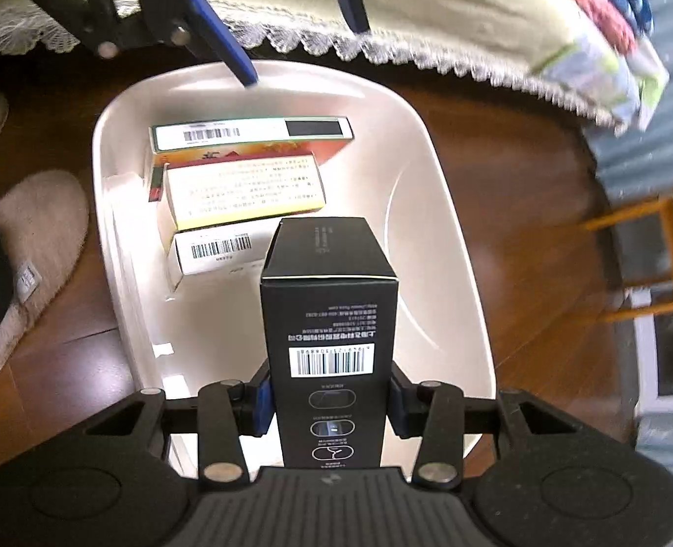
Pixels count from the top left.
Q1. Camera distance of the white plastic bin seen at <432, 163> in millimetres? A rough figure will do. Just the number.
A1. 257

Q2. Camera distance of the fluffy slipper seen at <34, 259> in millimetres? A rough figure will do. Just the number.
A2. 276

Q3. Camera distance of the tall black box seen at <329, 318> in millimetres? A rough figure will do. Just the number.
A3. 103

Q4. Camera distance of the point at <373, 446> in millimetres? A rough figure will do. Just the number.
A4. 121

